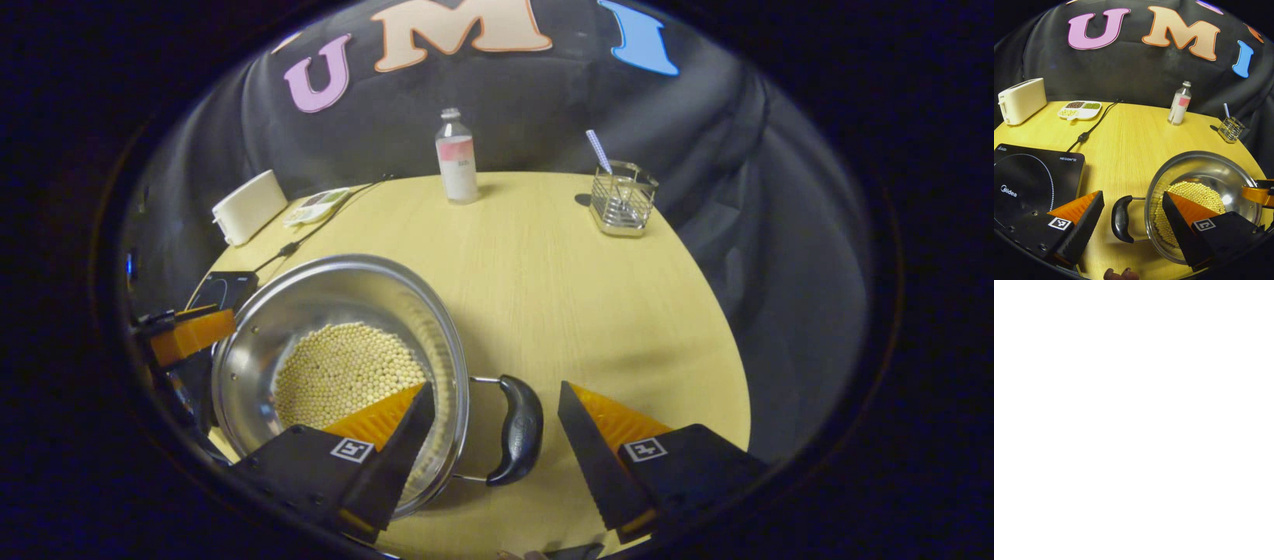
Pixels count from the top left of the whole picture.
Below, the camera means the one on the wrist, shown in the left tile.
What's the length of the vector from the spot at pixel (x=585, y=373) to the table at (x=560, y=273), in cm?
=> 14.2
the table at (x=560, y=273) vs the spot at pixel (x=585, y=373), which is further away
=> table at (x=560, y=273)
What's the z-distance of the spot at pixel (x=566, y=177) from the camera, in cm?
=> 50.5
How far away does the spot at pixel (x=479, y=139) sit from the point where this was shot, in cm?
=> 46.9
